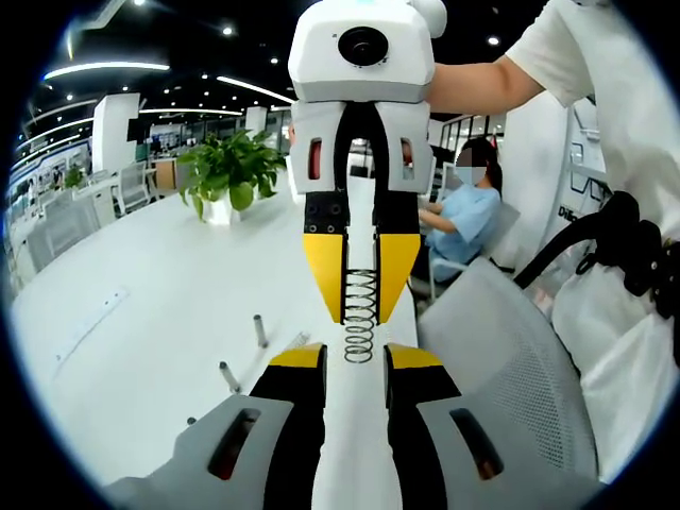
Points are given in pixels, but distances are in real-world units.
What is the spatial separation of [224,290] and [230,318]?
7.8 centimetres

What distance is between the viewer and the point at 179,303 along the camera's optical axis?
316 millimetres

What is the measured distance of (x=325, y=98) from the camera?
10.7 centimetres

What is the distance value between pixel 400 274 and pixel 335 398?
0.214m

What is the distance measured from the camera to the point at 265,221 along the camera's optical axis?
699 mm

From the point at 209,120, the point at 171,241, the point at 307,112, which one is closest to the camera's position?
the point at 307,112

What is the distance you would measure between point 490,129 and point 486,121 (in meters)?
0.324

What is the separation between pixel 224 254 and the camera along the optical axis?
0.487 metres

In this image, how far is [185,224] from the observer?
0.602 m

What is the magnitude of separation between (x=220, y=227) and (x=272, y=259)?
0.859 ft

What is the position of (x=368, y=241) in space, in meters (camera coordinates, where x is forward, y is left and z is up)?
(0.654, -0.051, 0.023)

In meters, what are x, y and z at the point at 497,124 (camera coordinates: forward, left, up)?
(3.392, -3.038, 2.577)

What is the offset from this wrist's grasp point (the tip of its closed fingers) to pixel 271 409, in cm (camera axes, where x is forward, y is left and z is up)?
(-6.1, 2.8, 0.9)

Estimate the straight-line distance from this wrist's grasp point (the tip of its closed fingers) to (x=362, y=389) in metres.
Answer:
0.181

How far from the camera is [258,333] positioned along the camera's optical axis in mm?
274

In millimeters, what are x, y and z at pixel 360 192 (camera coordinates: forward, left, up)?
(1212, -56, 312)

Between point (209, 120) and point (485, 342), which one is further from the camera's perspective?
point (209, 120)

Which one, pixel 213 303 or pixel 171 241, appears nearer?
pixel 213 303

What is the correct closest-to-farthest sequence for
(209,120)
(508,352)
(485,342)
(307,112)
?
1. (307,112)
2. (508,352)
3. (485,342)
4. (209,120)

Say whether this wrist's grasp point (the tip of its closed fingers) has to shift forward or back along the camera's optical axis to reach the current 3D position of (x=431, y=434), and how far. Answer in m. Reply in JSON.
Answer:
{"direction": "back", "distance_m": 0.072}

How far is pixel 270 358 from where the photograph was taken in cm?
27.1

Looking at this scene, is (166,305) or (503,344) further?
(166,305)

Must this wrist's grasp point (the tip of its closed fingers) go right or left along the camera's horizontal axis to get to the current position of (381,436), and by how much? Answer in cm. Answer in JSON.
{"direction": "right", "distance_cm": 3.2}

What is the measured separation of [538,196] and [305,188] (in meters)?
2.548

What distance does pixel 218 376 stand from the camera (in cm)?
22.3

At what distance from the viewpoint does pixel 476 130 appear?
165.75 inches

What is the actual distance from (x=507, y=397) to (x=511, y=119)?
317.2 cm
